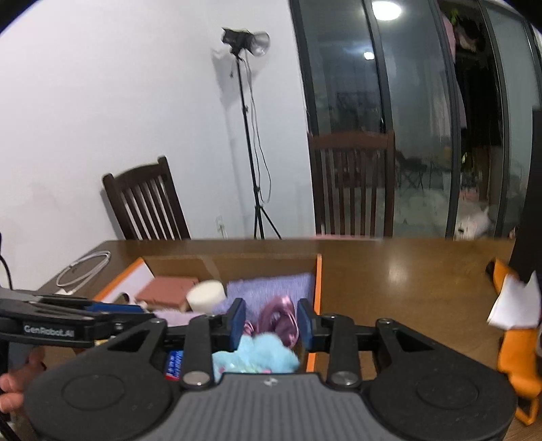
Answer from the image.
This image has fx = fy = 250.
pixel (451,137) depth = 1.43 m.
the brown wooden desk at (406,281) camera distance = 0.37 m.
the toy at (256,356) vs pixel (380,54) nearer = The toy at (256,356).
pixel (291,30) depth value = 1.31 m.
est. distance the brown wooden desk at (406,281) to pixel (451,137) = 1.78 m.
